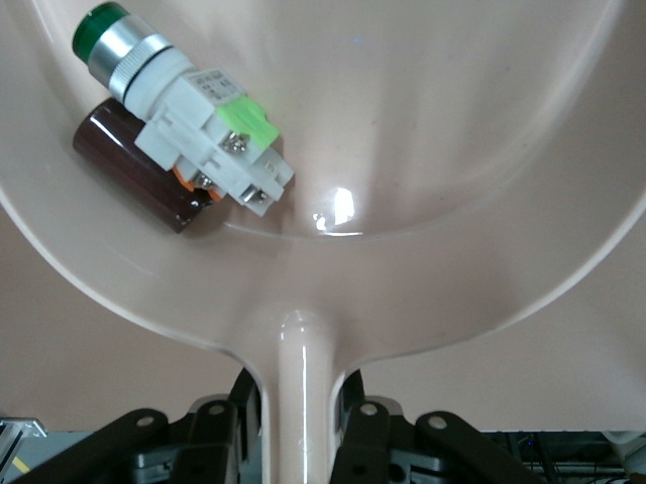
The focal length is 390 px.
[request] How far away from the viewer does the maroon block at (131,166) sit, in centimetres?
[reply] Close to 15.0 centimetres.
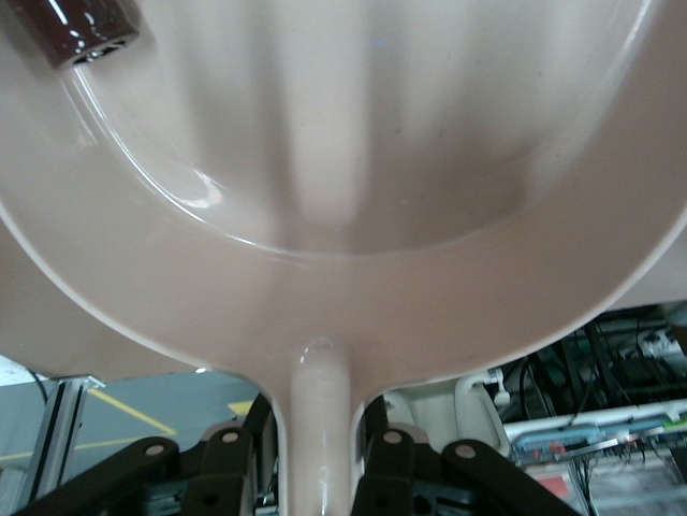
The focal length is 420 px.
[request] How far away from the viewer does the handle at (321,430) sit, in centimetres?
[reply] Close to 12.5 centimetres.
